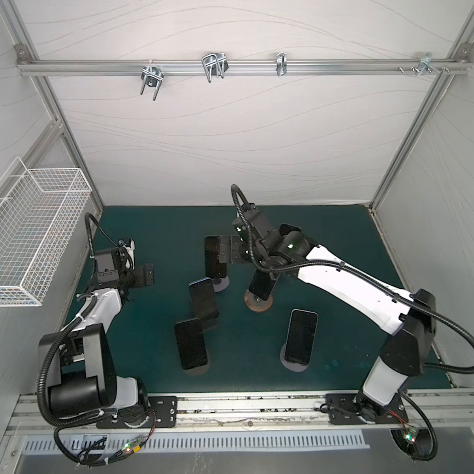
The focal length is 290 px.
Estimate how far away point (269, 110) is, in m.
0.95
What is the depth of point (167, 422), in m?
0.73
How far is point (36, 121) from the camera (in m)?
0.87
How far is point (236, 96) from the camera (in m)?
0.92
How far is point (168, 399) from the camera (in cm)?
76.6
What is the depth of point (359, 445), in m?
0.71
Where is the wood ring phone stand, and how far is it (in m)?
(255, 303), 0.950 m
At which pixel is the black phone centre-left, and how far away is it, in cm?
(202, 296), 82.2 cm
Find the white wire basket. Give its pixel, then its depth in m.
(14, 247), 0.704 m
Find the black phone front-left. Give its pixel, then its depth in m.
(192, 345), 0.776 m
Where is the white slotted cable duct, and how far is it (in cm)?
(94, 447), 71.8 cm
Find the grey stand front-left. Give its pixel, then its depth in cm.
(196, 371), 80.7 cm
